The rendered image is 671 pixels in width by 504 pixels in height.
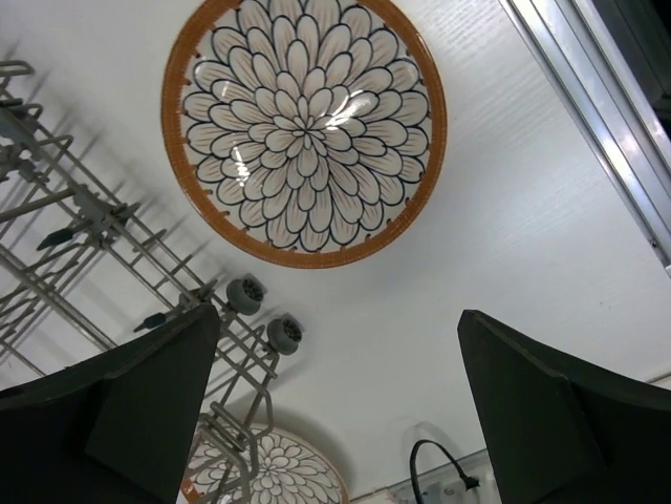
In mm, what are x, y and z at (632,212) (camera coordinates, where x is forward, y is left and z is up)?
(309, -220, 34)

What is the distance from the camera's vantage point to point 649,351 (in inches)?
13.93

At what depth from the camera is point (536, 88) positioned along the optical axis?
0.284 metres

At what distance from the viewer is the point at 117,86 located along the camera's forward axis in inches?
12.84

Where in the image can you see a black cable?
[413, 463]

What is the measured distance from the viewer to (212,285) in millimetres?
387

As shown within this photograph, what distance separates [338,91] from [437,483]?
0.412 metres

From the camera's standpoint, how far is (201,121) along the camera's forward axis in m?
0.307

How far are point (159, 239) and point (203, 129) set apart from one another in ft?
0.395

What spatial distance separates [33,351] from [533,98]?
1.865 feet

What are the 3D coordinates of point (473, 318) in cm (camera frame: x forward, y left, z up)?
(13.4, -4.2, -2.0)

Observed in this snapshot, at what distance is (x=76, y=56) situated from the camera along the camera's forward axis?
320 mm

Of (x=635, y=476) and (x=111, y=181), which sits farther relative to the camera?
(x=111, y=181)

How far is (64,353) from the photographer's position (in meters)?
0.462

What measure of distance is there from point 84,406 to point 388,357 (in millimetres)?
345

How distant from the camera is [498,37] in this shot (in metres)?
0.275

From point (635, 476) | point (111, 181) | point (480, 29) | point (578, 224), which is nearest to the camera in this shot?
point (635, 476)

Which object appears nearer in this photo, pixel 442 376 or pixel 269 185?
pixel 269 185
